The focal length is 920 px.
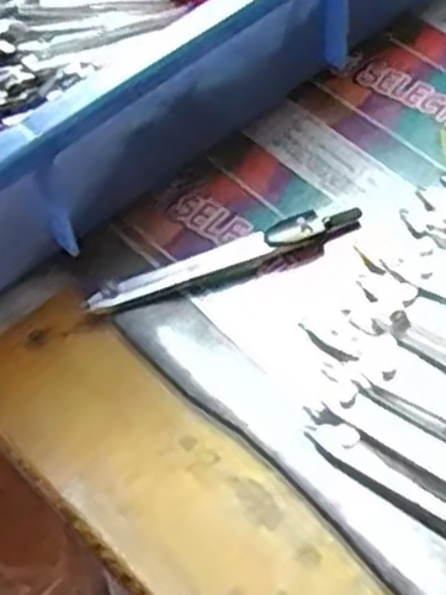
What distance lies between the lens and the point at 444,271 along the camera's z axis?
33.7 centimetres

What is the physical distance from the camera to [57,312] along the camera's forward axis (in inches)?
14.21

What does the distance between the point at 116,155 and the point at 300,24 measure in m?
0.099

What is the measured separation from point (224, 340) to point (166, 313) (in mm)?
25

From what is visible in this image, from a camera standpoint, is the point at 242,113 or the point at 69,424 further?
the point at 242,113

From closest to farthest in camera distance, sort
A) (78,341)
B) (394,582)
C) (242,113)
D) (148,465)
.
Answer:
(394,582) → (148,465) → (78,341) → (242,113)

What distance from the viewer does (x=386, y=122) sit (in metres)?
0.405

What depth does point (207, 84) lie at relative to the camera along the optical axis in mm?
360

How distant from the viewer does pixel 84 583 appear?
65.3 centimetres

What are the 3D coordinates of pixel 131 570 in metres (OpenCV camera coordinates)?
(-0.029, 0.087, 0.301)

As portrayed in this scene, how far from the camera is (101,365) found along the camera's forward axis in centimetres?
34.3

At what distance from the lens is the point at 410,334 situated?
32.3 centimetres

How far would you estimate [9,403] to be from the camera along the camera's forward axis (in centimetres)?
34.1

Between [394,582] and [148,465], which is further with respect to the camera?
[148,465]

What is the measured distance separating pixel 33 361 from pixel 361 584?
0.471 ft

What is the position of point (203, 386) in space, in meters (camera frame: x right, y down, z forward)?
(-0.006, 0.031, 0.332)

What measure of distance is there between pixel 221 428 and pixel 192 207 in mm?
101

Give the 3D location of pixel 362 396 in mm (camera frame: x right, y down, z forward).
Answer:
(48, 34, 315)

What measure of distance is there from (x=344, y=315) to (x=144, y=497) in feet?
0.325

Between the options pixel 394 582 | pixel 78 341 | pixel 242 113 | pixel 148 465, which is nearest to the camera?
pixel 394 582

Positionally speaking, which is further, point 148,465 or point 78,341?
point 78,341

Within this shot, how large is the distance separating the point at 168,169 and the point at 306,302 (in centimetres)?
8.5

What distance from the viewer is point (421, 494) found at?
0.297 metres
